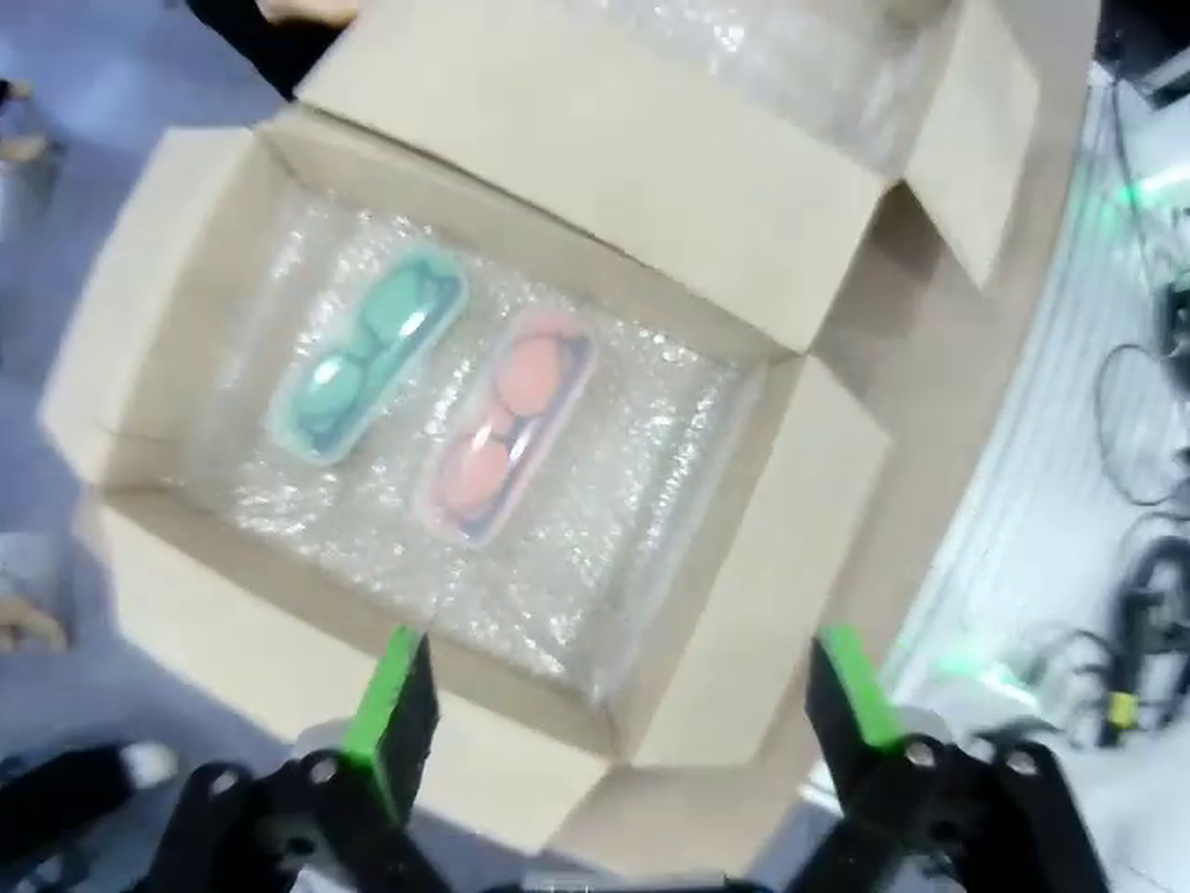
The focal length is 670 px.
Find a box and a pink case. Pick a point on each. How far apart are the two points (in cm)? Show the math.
Box: pixel (250, 624), depth ≈ 35.8 cm
Pink case: pixel (506, 426), depth ≈ 44.7 cm
Gap across the image ≈ 18.9 cm
Depth gap = 44.7 - 35.8 = 8.9 cm
Total distance = sqrt(gap across the image^2 + depth gap^2) = sqrt(18.9^2 + 8.9^2) = 20.9 cm
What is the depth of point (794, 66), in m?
0.458
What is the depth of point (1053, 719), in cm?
61.9
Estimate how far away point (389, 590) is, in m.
0.439
